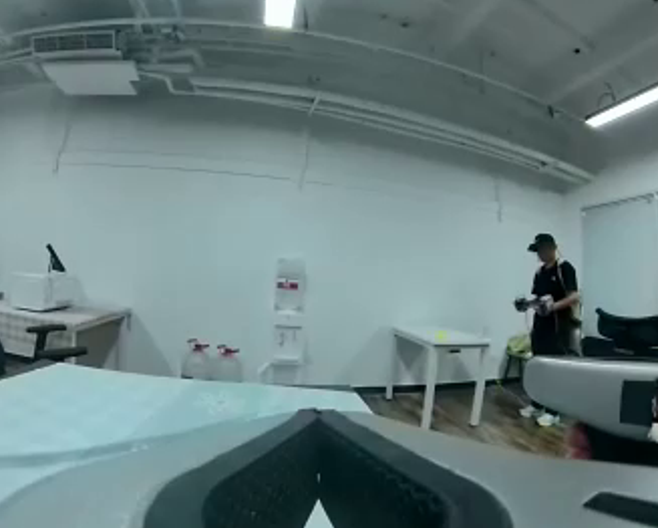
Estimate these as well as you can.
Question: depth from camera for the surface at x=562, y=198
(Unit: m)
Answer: Close to 3.827 m.

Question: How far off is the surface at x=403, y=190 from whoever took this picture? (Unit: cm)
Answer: Approximately 319.1 cm.

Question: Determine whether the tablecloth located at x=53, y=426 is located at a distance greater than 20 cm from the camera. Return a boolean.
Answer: True

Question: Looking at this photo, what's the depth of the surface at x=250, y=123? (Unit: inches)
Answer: Approximately 112.7 in.

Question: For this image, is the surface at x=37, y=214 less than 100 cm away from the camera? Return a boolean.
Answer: False

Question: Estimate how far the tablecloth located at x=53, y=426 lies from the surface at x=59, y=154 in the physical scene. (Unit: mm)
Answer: Around 3209 mm.

